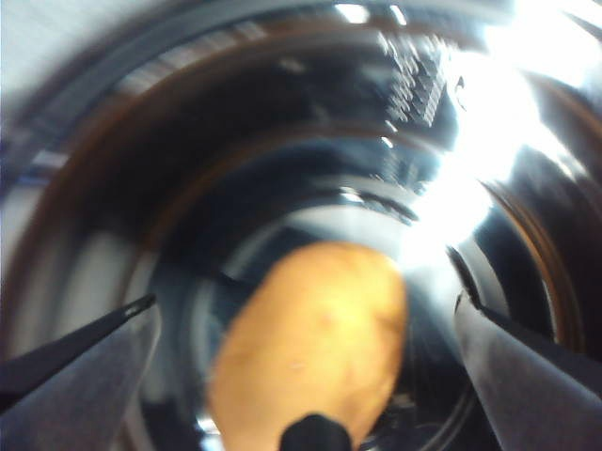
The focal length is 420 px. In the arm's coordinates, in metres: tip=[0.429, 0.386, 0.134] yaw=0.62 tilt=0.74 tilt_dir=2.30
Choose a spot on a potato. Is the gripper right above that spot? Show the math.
Potato: pixel (309, 347)
Spot straight below the gripper: (308, 306)
Error right in the image ≈ 0.001 m
Error up in the image ≈ -0.013 m
Image right, in the arm's axes = (cos(yaw), sin(yaw)) = (cos(0.62), sin(0.62)) = (0.814, 0.581)
Image up, in the arm's axes = (-sin(yaw), cos(yaw)) = (-0.581, 0.814)
Move = error right × image right + error up × image up = 0.001 × (0.814, 0.581) + (-0.013) × (-0.581, 0.814) = (0.008, -0.010) m
Target = tip + move = (0.429, 0.386) + (0.008, -0.010) = (0.437, 0.376) m
Length of the move = √(0.008² + (-0.010)²) = 0.013 m
Lined up (within 0.02 m)? 0.013 < 0.02, so yes
